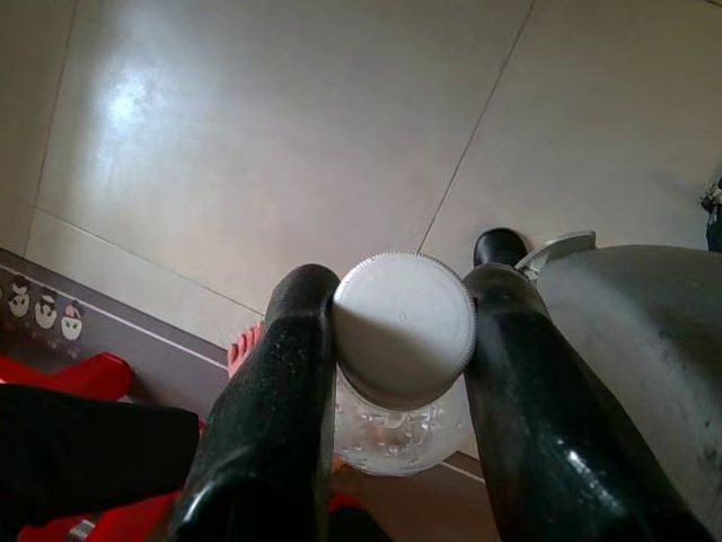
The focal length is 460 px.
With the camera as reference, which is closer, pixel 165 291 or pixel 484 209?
pixel 484 209

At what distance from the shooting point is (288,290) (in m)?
0.08

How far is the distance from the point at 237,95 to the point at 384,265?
637 mm

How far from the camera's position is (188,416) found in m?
0.55

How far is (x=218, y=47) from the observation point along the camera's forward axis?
2.089ft

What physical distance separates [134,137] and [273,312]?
73.1 cm

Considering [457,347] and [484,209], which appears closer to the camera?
[457,347]

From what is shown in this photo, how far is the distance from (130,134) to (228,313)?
0.31 metres

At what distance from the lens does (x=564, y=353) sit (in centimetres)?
6.6

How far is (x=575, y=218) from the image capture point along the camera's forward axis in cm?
58.3

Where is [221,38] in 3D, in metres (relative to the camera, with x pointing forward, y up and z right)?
(0.633, 0.321, -0.199)

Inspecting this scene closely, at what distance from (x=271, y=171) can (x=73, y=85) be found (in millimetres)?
349

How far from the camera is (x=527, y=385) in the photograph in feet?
0.21

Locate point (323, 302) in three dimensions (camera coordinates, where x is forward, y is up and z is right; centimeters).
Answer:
(8.1, -0.6, -0.7)

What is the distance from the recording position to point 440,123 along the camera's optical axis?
598mm

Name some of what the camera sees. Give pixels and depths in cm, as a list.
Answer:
- white ribbed screw cap (403,328): 8.1 cm

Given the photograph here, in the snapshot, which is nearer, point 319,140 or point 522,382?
point 522,382

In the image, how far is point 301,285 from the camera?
0.09 m
